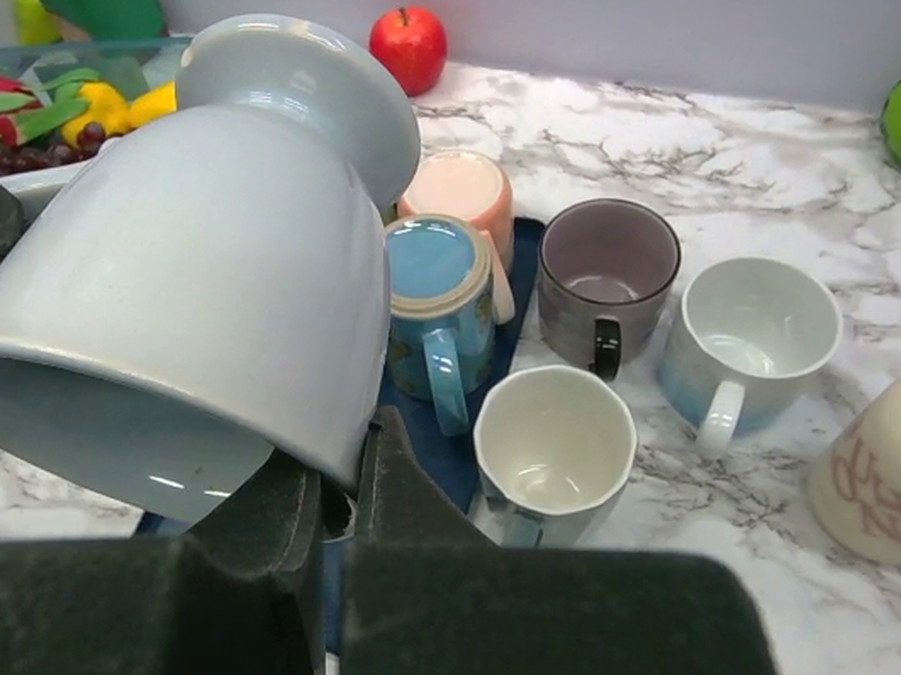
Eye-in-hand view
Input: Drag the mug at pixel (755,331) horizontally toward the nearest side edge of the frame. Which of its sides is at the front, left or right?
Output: Right.
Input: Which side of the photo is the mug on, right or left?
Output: Right.
